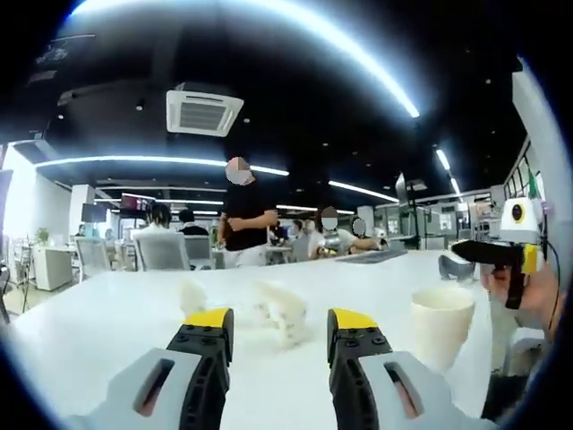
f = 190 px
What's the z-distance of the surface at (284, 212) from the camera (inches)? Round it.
It's 205 in away.
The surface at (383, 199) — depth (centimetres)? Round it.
Looks like 494 cm.
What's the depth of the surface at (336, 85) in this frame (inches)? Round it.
Roughly 69 in from the viewpoint.
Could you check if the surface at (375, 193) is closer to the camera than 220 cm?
no
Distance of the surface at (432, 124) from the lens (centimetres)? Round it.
It's about 212 cm away.
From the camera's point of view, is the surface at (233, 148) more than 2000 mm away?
yes
